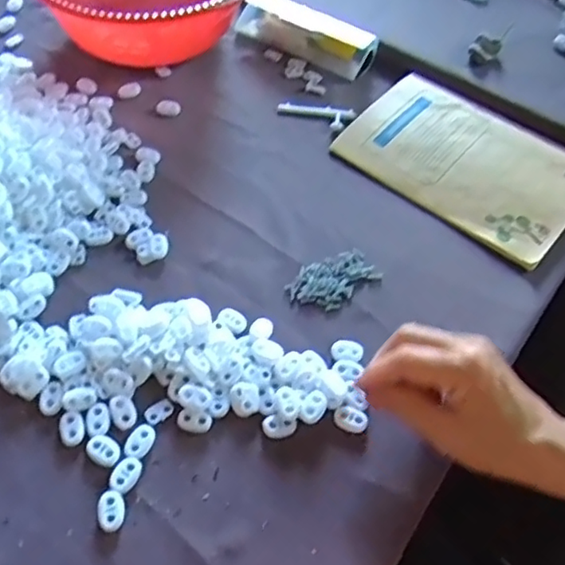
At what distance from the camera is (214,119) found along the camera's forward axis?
604mm

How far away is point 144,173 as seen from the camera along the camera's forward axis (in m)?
0.545

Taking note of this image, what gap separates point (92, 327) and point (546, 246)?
0.370m

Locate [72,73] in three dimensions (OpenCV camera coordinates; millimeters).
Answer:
(-219, -218, 625)

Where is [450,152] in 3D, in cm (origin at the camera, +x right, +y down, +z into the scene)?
(15.4, -12.0, 56.8)

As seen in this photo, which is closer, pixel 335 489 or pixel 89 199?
pixel 335 489

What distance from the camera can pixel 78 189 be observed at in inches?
19.97

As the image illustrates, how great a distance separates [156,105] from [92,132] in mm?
73

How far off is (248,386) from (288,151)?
253 millimetres

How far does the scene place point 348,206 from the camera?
53.5 centimetres

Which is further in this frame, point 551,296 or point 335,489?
point 551,296

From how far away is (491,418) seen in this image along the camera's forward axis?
355 mm

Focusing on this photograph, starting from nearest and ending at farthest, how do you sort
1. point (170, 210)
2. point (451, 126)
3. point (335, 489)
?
point (335, 489) → point (170, 210) → point (451, 126)

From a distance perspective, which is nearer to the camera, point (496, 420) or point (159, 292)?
point (496, 420)

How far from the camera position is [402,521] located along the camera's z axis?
15.16 inches

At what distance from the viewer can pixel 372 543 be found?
37.6 centimetres

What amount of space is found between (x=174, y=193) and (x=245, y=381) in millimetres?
197

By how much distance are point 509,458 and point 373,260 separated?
19.9cm

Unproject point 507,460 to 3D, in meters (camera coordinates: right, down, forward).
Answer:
(0.127, 0.100, 0.358)

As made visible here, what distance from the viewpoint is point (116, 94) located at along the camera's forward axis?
610 millimetres

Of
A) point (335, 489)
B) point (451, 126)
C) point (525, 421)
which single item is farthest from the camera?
point (451, 126)

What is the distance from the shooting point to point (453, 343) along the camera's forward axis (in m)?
0.378

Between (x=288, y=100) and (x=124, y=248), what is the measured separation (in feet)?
0.776
